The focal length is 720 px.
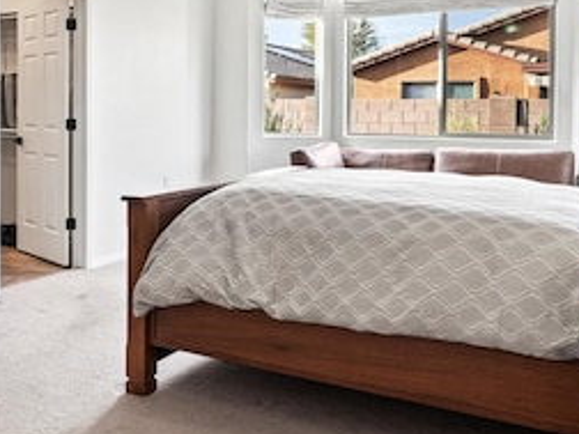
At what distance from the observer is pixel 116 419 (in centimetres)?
274

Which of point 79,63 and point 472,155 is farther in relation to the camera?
point 472,155

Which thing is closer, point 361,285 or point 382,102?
point 361,285

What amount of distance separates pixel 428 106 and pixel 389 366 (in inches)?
168

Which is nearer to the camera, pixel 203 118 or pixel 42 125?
pixel 42 125

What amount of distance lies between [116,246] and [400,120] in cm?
280

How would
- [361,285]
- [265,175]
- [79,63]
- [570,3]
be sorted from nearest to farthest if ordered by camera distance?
[361,285]
[265,175]
[79,63]
[570,3]

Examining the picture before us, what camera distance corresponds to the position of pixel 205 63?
21.0 feet

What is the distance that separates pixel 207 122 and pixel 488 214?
4.24 m

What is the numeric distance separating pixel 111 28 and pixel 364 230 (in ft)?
10.5

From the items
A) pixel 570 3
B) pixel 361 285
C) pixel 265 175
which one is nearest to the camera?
pixel 361 285

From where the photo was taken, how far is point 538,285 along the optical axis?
2.41 meters

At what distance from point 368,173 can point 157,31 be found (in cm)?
236

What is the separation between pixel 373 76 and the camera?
6.68 m

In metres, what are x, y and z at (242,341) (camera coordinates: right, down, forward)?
(-0.19, 0.46, 2.88)

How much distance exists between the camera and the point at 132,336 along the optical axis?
9.83 ft

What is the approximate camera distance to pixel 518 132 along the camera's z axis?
6278 millimetres

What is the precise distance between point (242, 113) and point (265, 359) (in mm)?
3906

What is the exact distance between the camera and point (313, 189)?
9.92 ft

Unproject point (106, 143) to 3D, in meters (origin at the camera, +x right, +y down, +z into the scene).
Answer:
(-1.35, -0.54, 5.20)

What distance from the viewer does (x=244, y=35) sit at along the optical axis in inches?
250

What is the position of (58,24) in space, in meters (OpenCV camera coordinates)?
(-1.66, -1.38, 4.93)

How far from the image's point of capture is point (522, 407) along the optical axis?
2.49m
